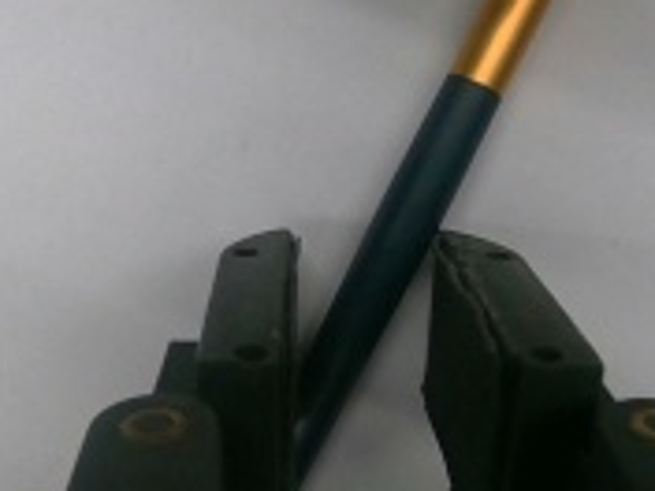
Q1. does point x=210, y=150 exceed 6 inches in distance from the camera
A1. no

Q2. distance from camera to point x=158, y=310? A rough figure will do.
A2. 4 inches

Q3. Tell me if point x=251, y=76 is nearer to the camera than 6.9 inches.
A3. yes

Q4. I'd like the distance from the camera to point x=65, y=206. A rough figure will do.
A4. 4 inches

